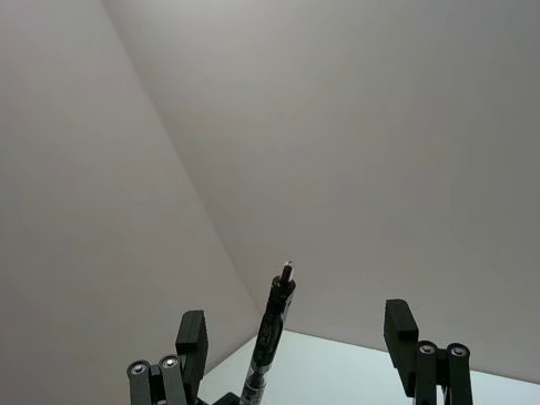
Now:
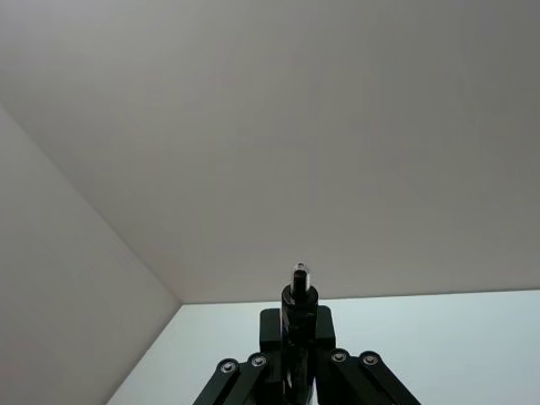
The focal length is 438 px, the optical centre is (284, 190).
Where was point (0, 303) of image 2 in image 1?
[123, 279]
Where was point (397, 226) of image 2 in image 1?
[461, 294]
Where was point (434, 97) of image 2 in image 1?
[502, 175]
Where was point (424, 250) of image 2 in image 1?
[485, 324]
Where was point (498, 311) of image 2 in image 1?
out of view
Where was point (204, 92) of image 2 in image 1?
[309, 139]
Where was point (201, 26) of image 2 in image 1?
[314, 85]
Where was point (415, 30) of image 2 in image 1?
[487, 113]
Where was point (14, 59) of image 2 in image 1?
[178, 91]
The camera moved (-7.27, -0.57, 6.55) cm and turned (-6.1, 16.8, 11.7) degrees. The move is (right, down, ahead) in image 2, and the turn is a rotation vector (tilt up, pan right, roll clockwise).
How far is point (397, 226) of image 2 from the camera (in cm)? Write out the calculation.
Same point in image 1: (461, 294)
Lens distortion: small
Without the rotation = (461, 294) rotated by (6.1, -16.8, -11.7) degrees = (334, 218)
Shift in x = 334 − 397 = -63 px
Pixels from centre = 334 − 284 = 50 px
Depth = (focal length × move right − pixels from centre × move ahead) / shift = (438 × (-7.27) − 50 × 6.55) / (-63) = (-3184.26 − 327.5) / (-63) = -3511.76 / (-63) = 55.7 cm
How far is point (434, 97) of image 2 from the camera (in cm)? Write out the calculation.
Same point in image 1: (502, 175)
Lens distortion: small
Without the rotation = (502, 175) rotated by (6.1, -16.8, -11.7) degrees = (350, 103)
Shift in x = 350 − 434 = -84 px
Pixels from centre = 350 − 284 = 66 px
Depth = (focal length × move right − pixels from centre × move ahead) / shift = (438 × (-7.27) − 66 × 6.55) / (-84) = (-3184.26 − 432.3) / (-84) = -3616.56 / (-84) = 43.1 cm
